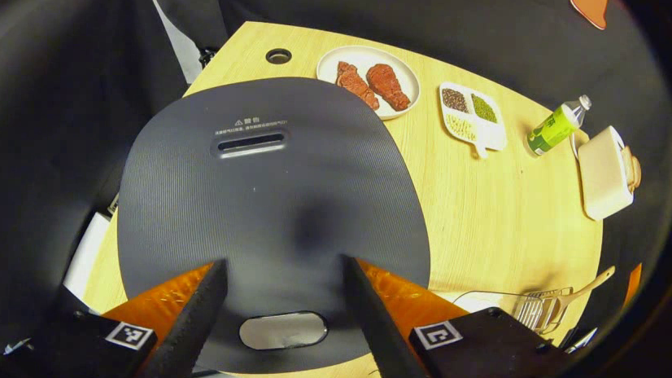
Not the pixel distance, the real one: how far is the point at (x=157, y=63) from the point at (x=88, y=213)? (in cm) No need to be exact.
71
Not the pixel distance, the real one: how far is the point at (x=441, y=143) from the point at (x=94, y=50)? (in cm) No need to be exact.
91
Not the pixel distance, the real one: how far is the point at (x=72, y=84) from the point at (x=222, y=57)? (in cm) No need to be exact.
46
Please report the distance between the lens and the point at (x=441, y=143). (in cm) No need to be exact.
43
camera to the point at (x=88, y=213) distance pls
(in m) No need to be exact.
0.60
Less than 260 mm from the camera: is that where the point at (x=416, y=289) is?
Yes
